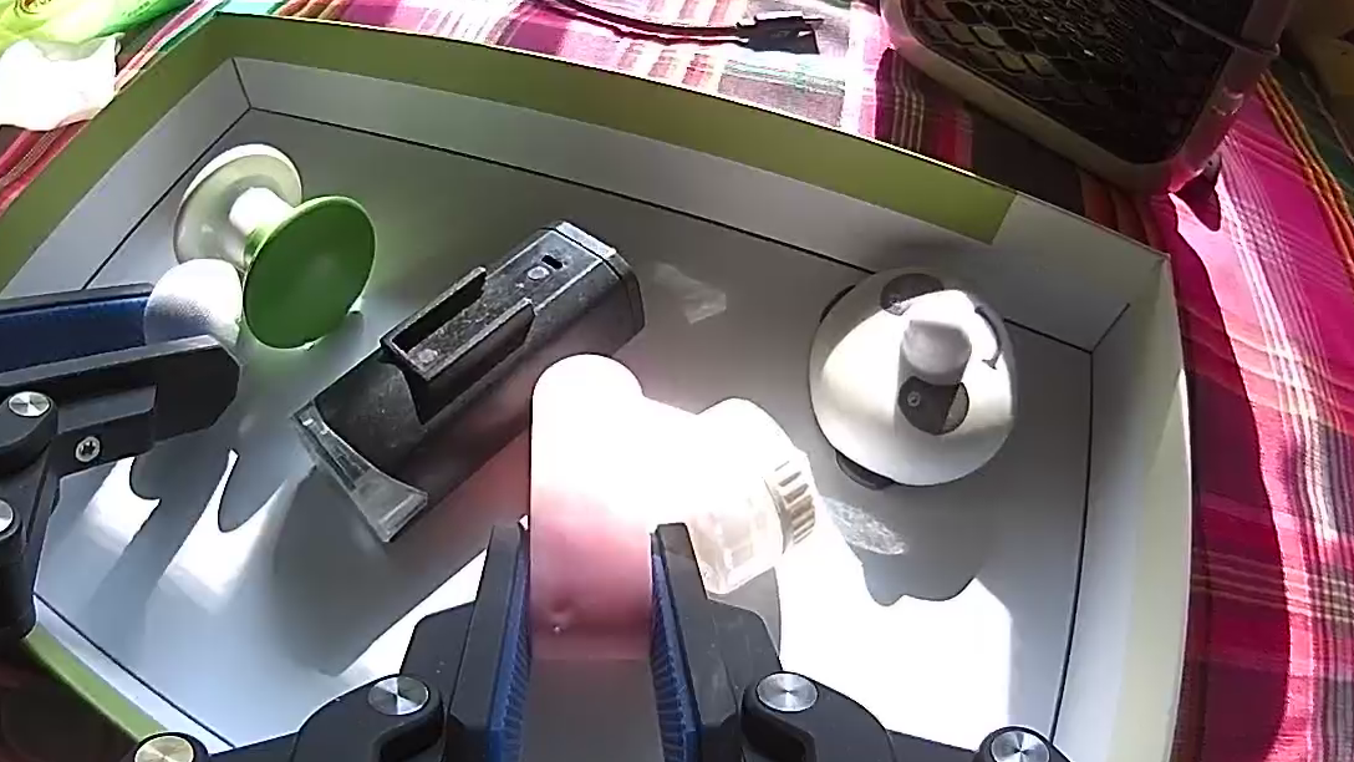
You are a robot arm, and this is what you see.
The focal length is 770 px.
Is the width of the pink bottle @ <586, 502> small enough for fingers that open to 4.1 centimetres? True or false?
True.
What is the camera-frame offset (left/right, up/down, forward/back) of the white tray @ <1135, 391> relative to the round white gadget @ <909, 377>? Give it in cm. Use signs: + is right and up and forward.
5.2, -0.3, -0.4
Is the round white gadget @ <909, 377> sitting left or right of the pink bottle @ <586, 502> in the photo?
right
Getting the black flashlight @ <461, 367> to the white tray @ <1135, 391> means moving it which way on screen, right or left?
right
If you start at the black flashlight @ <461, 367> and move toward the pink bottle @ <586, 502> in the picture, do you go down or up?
down
